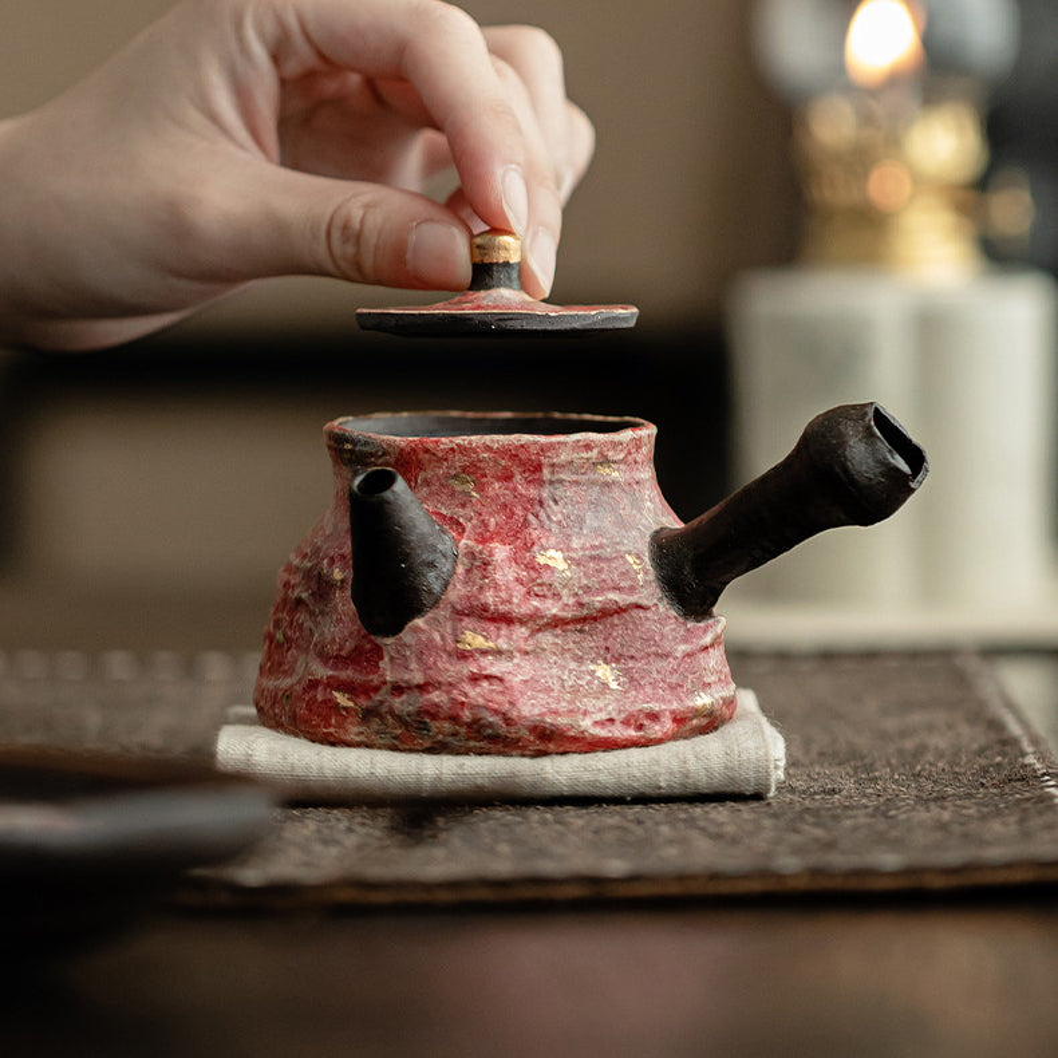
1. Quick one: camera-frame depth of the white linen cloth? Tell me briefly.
Somewhere near 45 centimeters.
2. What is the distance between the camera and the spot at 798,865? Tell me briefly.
It's roughly 40 centimeters from the lens.
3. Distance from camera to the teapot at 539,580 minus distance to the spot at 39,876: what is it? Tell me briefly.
Roughly 9 centimeters farther from the camera.
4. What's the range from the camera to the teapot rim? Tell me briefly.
Close to 51 centimeters.
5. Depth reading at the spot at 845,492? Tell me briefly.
45 centimeters.
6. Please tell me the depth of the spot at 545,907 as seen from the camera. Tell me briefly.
It's 40 centimeters away.
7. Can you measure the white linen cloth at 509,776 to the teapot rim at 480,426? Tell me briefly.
They're about 9 centimeters apart.
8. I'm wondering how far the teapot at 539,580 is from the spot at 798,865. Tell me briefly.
Looks like 8 centimeters.
